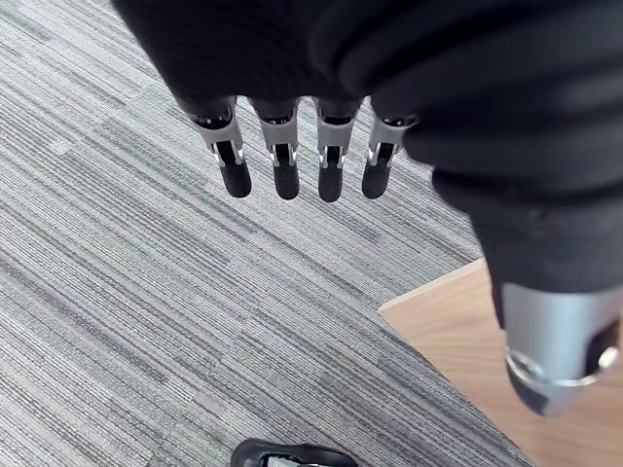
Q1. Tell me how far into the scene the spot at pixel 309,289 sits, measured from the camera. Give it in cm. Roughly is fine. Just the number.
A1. 54

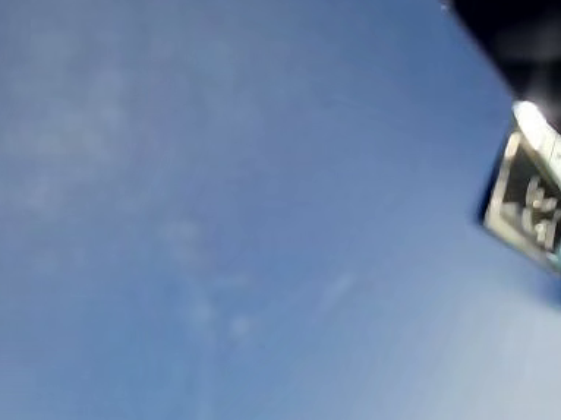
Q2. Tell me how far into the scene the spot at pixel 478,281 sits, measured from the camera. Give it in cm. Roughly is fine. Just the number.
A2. 17

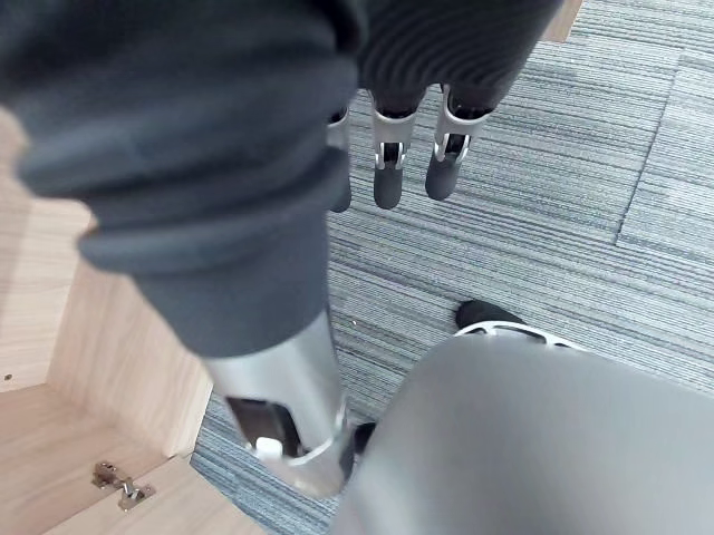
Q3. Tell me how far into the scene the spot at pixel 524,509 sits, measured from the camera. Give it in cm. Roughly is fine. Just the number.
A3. 10

